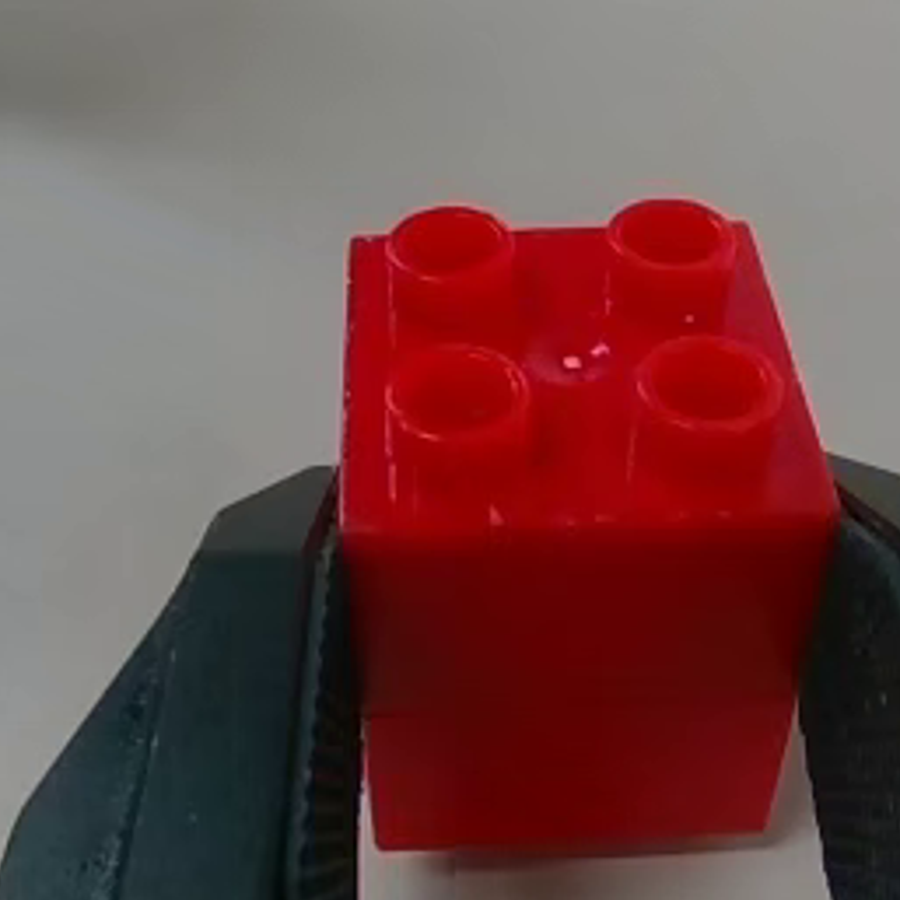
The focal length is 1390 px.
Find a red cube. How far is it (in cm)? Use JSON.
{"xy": [583, 478], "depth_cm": 8.3}
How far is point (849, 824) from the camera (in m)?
0.080
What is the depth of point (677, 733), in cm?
9.3
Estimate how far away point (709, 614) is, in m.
0.085
